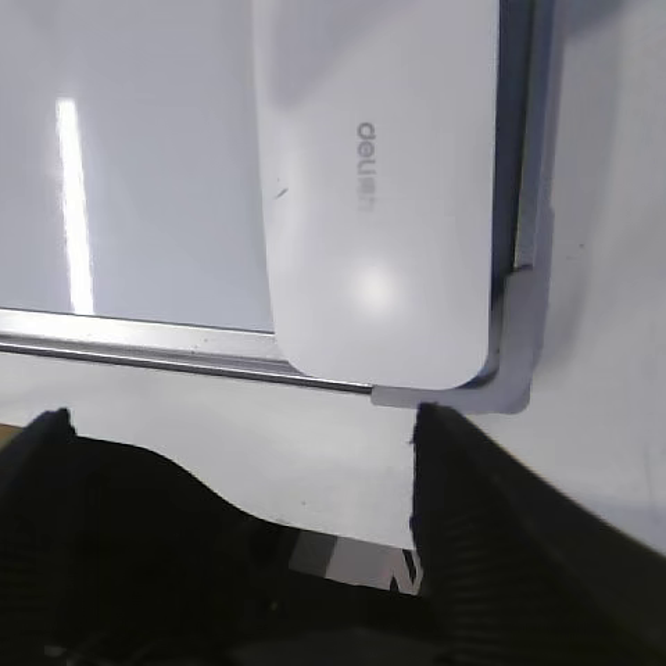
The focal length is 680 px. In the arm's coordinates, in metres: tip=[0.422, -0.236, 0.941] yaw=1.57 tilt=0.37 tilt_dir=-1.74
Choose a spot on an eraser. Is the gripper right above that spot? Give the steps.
Eraser: pixel (383, 182)
Where the gripper would land: (339, 297)
Gap right in the image ≈ 0.010 m
Gap up in the image ≈ 0.034 m
Image right, in the arm's axes = (cos(yaw), sin(yaw)) = (cos(1.57), sin(1.57)) = (0.001, 1.000)
Image up, in the arm's axes = (-sin(yaw), cos(yaw)) = (-1.000, 0.001)
Move = gap right × image right + gap up × image up = 0.010 × (0.001, 1.000) + 0.034 × (-1.000, 0.001) = (-0.034, 0.010) m
New position = tip + move = (0.422, -0.236) + (-0.034, 0.010) = (0.388, -0.226) m
Distance to move = √((-0.034)² + 0.010²) = 0.035 m
Lined up (within 0.02 m)? 0.035 ≥ 0.02, so no
